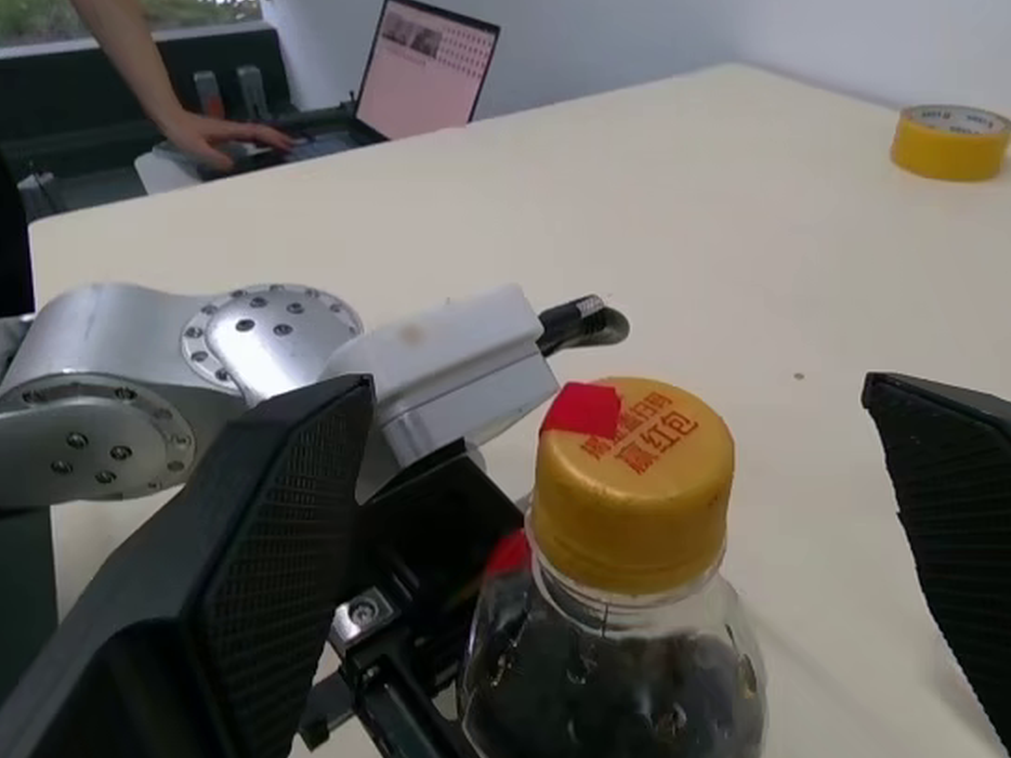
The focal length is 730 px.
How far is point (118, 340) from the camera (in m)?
0.20
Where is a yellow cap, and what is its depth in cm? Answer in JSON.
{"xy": [630, 511], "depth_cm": 9.3}
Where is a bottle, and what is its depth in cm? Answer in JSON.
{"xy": [614, 660], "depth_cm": 10.7}
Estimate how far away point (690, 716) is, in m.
0.11
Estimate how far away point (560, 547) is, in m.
0.10
